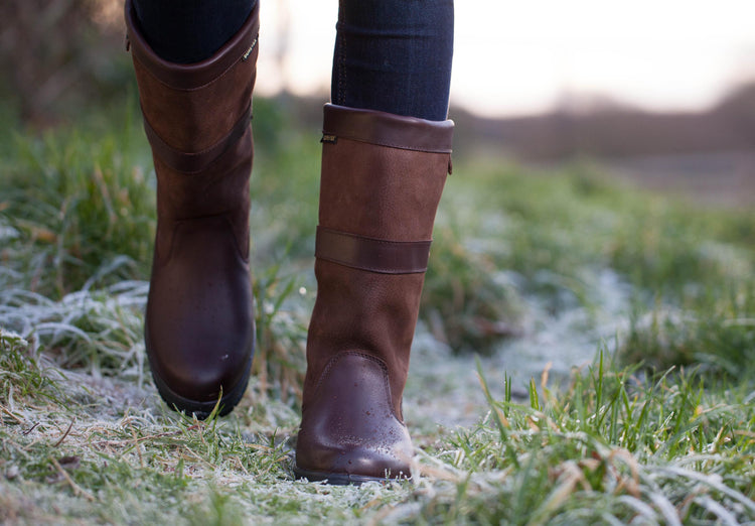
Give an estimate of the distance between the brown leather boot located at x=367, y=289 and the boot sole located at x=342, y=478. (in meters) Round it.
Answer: 0.17 meters
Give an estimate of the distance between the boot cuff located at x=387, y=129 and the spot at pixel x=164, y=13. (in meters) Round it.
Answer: 0.22 meters
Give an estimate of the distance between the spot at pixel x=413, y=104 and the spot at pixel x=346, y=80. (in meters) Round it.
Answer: 0.06 meters
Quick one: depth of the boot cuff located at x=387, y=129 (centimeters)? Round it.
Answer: Close to 85 centimeters.
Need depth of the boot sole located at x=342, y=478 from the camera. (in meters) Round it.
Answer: Maybe 0.82 meters.
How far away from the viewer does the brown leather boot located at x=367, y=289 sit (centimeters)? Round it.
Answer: 87 centimeters.
